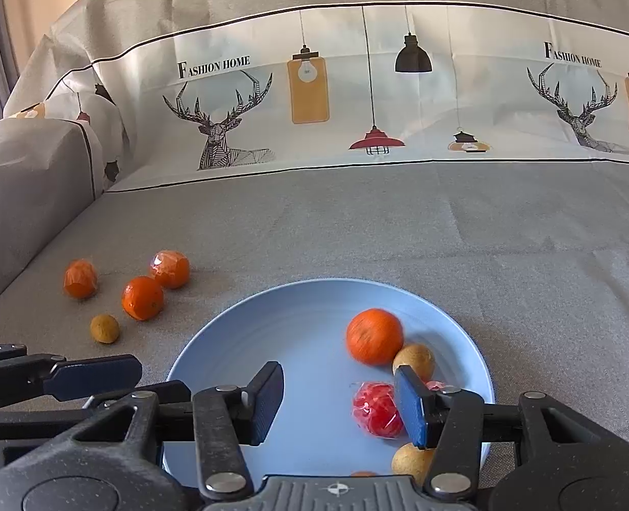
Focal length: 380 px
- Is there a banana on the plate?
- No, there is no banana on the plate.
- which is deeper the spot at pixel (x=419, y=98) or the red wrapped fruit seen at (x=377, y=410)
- The spot at pixel (x=419, y=98).
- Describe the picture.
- Black gripper jaws reach over a light blue plate holding orange, yellowish and red wrapped round items, with more small round fruits to the left on a grey fabric surface, and a deer-and-lamp print behind.
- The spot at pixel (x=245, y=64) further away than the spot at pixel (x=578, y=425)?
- Yes.
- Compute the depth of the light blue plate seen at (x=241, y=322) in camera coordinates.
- 267 millimetres.
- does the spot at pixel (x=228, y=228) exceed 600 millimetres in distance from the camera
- No.
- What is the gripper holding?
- Nothing clearly held; its jaws are open.
